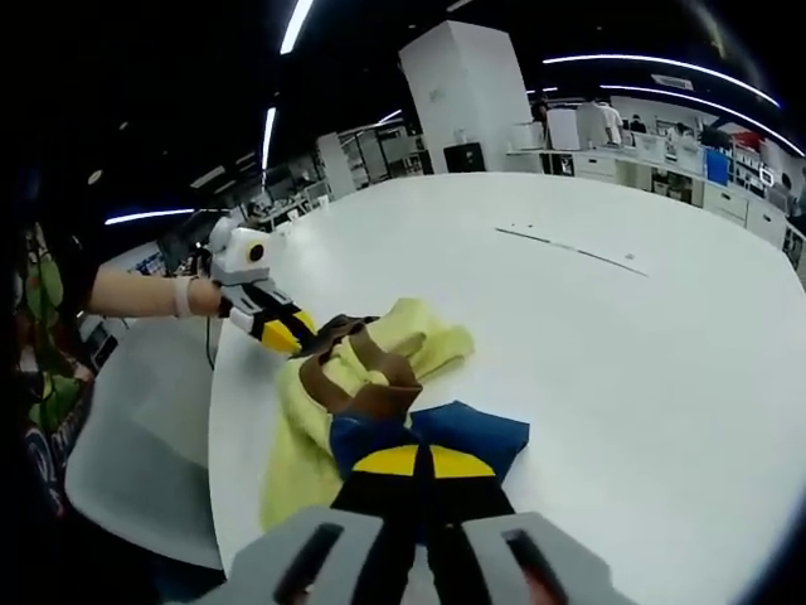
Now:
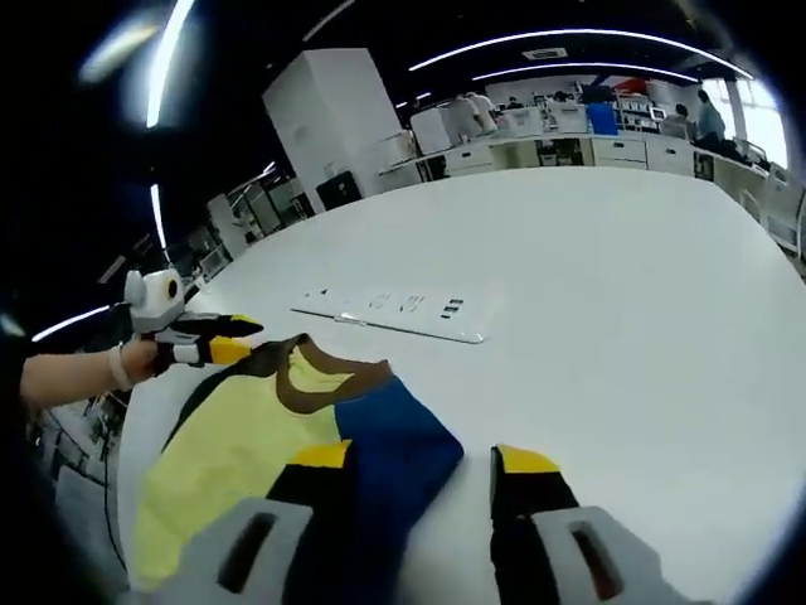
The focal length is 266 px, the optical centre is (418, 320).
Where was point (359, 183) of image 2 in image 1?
[486, 156]
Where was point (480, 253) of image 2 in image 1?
[635, 239]
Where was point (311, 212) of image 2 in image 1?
[430, 170]
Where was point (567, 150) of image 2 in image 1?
[679, 185]
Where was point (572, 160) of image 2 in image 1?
[681, 196]
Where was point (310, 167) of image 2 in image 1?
[439, 128]
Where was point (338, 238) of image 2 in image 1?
[508, 196]
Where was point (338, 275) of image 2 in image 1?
[530, 220]
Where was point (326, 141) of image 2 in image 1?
[460, 109]
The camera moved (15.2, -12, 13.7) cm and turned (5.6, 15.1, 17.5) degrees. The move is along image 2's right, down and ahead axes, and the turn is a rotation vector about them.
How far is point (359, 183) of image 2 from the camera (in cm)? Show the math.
Same point in image 1: (486, 156)
Lens distortion: too large to triangulate
Depth by eye: about 237.1 cm
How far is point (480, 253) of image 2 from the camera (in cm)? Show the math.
Same point in image 1: (635, 239)
Lens distortion: too large to triangulate
Depth by eye: about 28.7 cm
